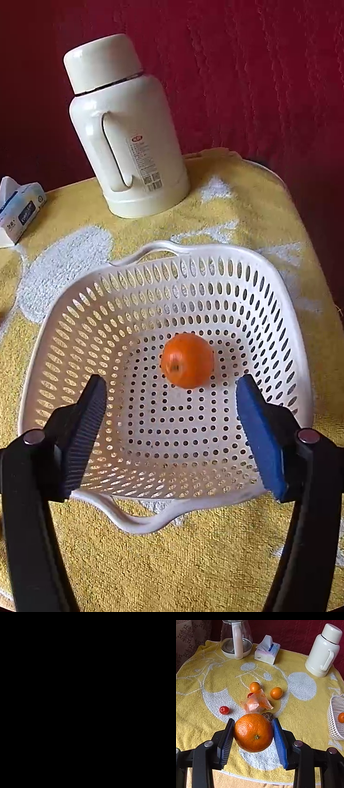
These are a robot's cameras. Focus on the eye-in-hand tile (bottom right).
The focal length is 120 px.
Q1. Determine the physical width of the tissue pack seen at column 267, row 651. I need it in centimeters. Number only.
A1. 9.4

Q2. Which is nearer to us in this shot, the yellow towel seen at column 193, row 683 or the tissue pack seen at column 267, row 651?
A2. yellow towel

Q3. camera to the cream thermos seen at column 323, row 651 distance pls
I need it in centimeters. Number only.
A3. 40.4

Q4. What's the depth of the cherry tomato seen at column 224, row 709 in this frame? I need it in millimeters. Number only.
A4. 335

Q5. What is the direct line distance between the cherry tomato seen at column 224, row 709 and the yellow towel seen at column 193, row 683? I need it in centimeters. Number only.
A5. 18.6

